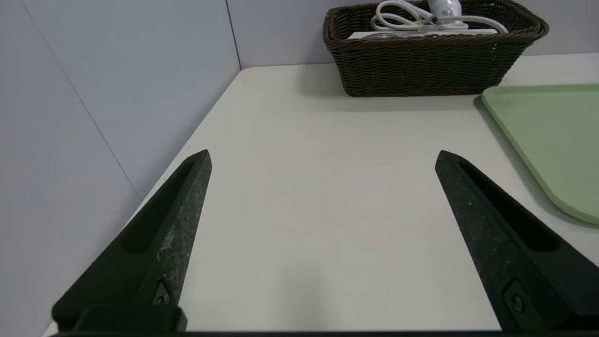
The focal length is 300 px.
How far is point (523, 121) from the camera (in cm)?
38.9
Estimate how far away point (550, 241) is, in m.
0.07
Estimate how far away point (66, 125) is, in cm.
26.5
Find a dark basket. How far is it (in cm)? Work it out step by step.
Pixel: (433, 65)
Endpoints: (330, 51), (530, 45)
Span in the image = √((530 − 330)² + (51 − 45)²) = 200 px
Actual span ≈ 25.8 cm
Distance from the camera = focal length × actual span / span in the image = 300 × 25.8 / 200 = 38.7 cm
